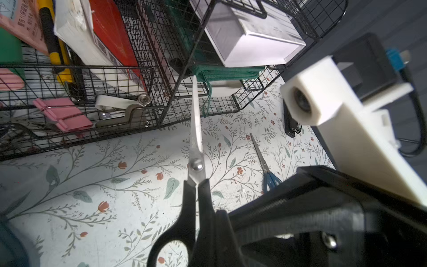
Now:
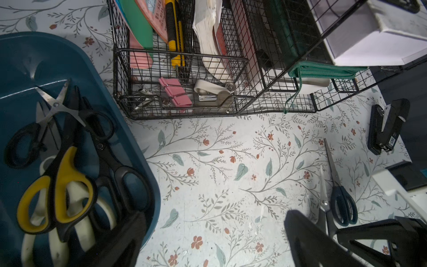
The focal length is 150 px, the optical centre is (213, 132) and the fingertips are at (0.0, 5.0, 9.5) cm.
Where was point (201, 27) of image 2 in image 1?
[67, 34]
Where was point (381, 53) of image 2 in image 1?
[263, 54]
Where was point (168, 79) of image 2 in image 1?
[53, 100]
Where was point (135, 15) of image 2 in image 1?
out of view
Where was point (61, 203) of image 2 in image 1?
out of view
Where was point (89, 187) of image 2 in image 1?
out of view
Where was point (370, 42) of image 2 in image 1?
[246, 44]
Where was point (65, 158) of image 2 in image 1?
out of view
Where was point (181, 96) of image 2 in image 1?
[73, 117]
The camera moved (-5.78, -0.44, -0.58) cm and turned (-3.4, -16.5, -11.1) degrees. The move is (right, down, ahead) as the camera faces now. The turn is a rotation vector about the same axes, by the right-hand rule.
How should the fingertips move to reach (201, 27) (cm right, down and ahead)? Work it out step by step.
In image 1: (67, 34)
Lens distortion: small
Corrected for the turn = (67, 34) rotated by (3.4, 16.5, 11.1) degrees = (148, 21)
Shift in x = 148 - 201 = -53 px
Pixels from centre = 148 - 213 = -65 px
Depth = (focal length * move right - pixels from centre * move ahead) / shift = (150 * (-5.78) - (-65) * (-0.58)) / (-53) = (-867 - 37.7) / (-53) = -904.7 / (-53) = 17.1 cm
Right of the camera: about -1.4 cm
Down from the camera: about -11.3 cm
From the fingertips = (right, down, depth) - fingertips = (-1.4, -11.3, 17.1) - (0.0, 5.0, 9.5) = (-1.4, -16.3, 7.6) cm
Would the fingertips close on that exact spot? no
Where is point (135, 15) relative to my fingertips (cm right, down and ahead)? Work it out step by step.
In image 1: out of view, so can't triangulate
Estimated depth: about 19.8 cm
Right of the camera: about -10.2 cm
Down from the camera: about -14.6 cm
From the fingertips = (right, down, depth) - fingertips = (-10.2, -14.6, 19.8) - (0.0, 5.0, 9.5) = (-10.2, -19.6, 10.3) cm
Would the fingertips close on that exact spot? no
